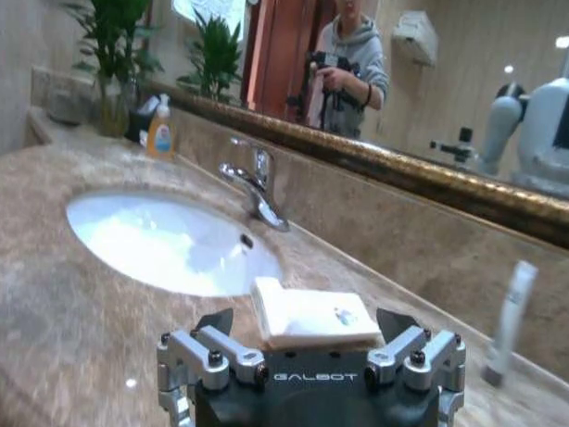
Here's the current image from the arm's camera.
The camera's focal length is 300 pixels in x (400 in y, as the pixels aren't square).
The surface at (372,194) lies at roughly 23.5 inches from the camera.
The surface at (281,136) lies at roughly 30.0 inches from the camera.
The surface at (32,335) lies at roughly 9.9 inches from the camera.
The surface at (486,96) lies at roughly 99.2 inches from the camera.
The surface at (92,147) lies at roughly 36.3 inches from the camera.
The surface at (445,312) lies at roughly 19.6 inches from the camera.
